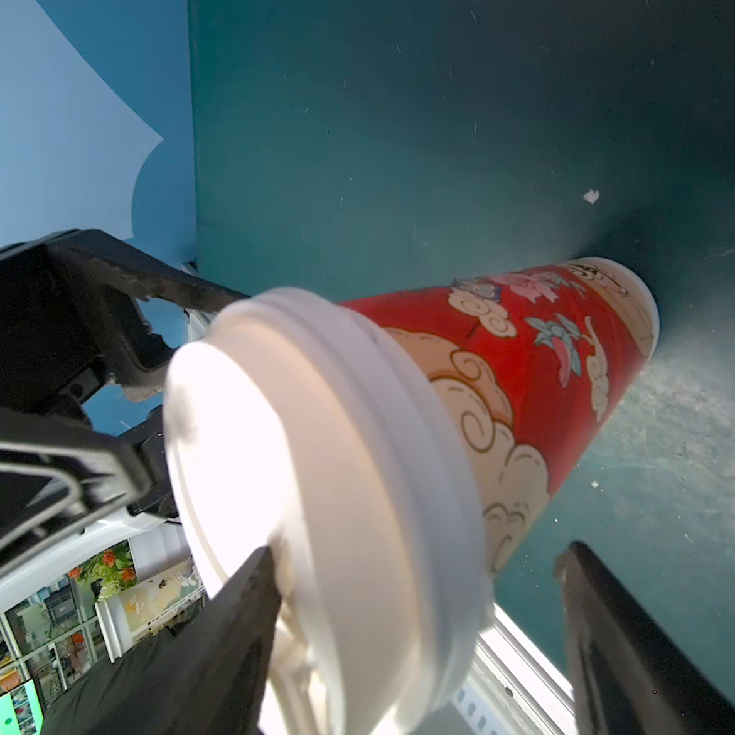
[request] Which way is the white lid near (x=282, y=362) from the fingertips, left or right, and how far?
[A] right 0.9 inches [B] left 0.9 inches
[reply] B
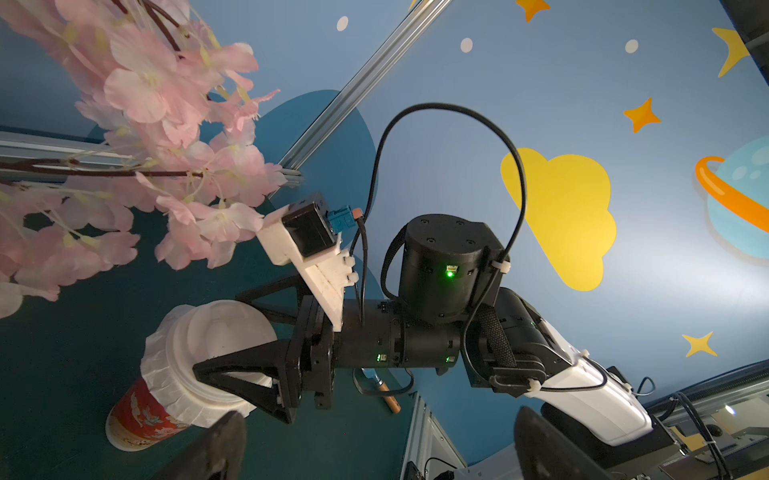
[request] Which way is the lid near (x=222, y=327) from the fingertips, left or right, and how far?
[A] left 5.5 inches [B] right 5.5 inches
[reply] A
